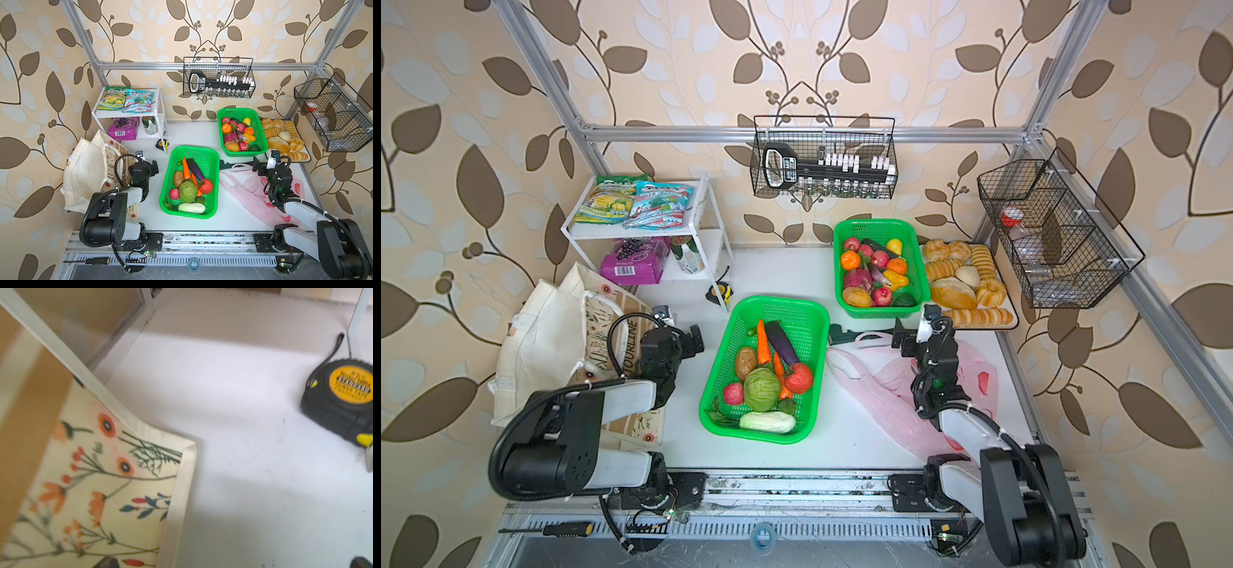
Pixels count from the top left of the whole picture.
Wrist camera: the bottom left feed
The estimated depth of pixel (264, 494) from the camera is 17.5 centimetres.
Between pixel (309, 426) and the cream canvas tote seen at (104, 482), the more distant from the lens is pixel (309, 426).
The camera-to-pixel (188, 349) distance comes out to 30.3 centimetres.
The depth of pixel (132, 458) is 16.4 centimetres.
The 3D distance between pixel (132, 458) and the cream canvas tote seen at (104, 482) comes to 3.0 centimetres.
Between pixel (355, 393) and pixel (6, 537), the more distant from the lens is pixel (355, 393).
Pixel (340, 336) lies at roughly 26.4 centimetres from the camera.
